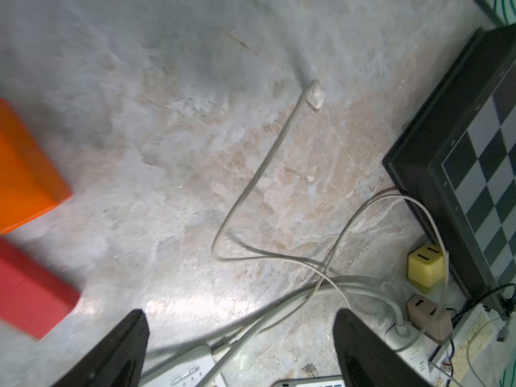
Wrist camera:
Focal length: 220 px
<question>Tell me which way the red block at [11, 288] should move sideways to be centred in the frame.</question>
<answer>right</answer>
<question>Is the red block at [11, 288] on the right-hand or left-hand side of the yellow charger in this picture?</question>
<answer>left</answer>
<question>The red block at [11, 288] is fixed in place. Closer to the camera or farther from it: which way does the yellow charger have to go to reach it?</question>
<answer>closer</answer>
